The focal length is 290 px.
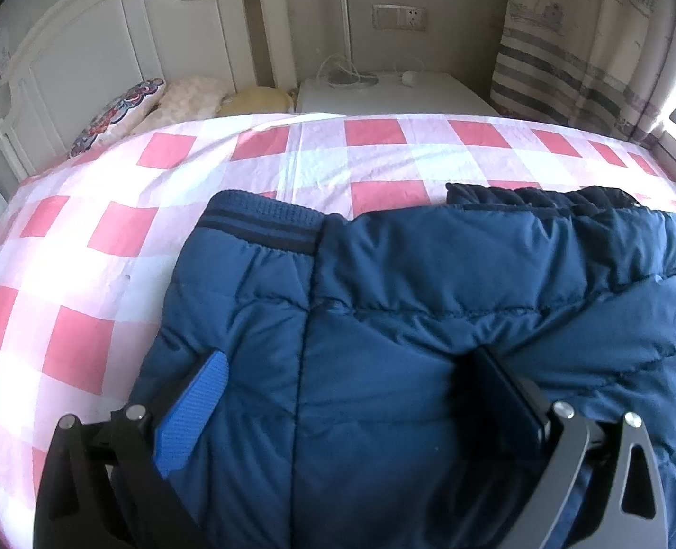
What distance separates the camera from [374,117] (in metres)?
0.288

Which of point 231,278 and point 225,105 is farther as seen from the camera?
point 225,105

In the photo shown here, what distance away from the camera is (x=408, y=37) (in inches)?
27.59

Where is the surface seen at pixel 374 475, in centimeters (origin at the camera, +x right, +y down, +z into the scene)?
(1.1, 6.9, 8.2)

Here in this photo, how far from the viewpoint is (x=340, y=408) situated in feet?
0.319

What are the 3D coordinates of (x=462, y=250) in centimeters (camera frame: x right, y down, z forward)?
(5.3, -1.0, 11.7)

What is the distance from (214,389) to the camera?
0.095 m

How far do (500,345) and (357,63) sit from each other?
38.79 inches

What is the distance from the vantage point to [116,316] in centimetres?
16.7

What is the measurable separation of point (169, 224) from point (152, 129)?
1.778 feet

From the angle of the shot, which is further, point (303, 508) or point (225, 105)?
point (225, 105)

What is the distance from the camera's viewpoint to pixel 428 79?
0.738m

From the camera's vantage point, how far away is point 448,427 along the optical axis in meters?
0.092

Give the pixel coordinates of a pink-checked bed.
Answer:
[90, 250]

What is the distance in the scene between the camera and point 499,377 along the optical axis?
82 mm

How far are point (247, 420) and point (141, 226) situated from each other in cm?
20.9

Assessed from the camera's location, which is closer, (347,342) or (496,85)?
(347,342)

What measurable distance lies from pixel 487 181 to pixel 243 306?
21.3 centimetres
